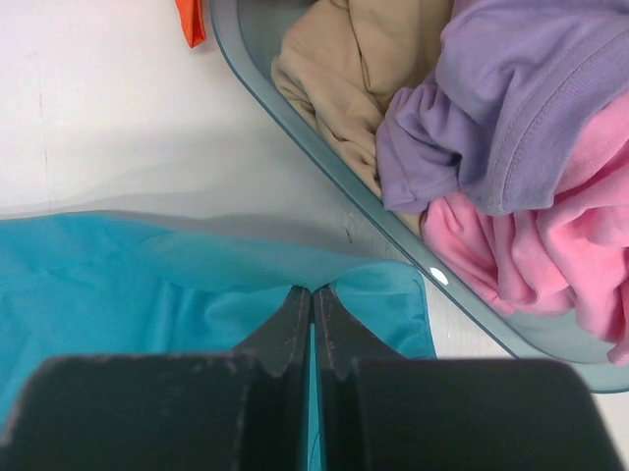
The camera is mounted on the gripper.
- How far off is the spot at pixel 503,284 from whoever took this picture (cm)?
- Looks like 19.8 cm.
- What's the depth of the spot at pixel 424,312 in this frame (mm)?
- Its depth is about 273 mm.
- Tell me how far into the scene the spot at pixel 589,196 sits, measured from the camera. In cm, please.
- Roughly 14.9 cm.
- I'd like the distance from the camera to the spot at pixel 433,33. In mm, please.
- Roughly 233 mm from the viewpoint.
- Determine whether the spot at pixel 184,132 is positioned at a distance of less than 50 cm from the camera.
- Yes
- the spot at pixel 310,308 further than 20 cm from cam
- No
